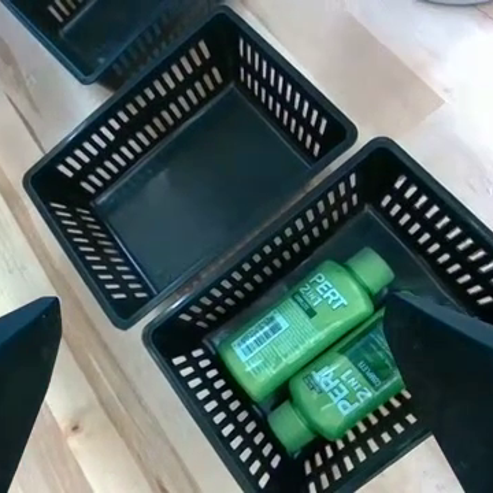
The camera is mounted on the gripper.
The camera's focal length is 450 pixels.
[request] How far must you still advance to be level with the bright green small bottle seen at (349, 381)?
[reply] The fingertips would come level with the bright green small bottle seen at (349, 381) after a forward move of 3 in.
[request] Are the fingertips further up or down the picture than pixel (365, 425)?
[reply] The fingertips are further up in the picture.
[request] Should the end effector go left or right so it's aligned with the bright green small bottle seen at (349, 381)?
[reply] To bring the tool in line with the bright green small bottle seen at (349, 381), nudge it right.
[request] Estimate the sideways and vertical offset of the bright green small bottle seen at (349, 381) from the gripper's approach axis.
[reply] To center the bright green small bottle seen at (349, 381) on the tool axis, the gripper moves 3 in right and 3 in down.
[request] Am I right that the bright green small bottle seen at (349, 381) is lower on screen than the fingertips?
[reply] Yes.
